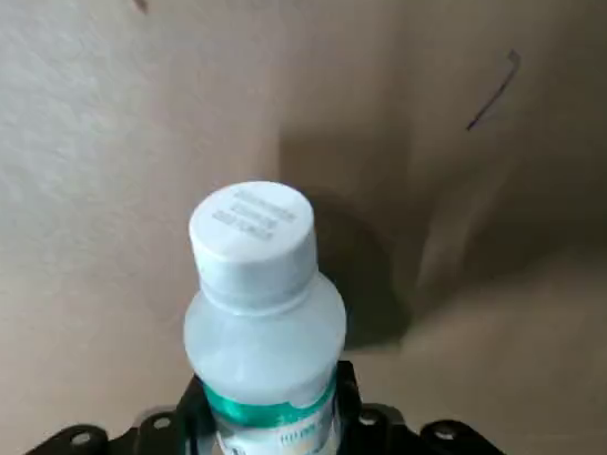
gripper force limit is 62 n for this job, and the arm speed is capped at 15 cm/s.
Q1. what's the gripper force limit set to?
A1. 62 n

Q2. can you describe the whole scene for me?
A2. a white plastic bottle with a white cap and a green band on its label sits between the black jaws of a gripper at the bottom of the view. behind it is a plain brownish surface with a dark pen-like mark toward the upper right. shadows fall to the right of the bottle.

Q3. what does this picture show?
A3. a white capped bottle with a green and white label between black gripper jaws, against a plain tan surface.

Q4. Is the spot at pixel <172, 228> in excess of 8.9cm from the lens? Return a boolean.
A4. true

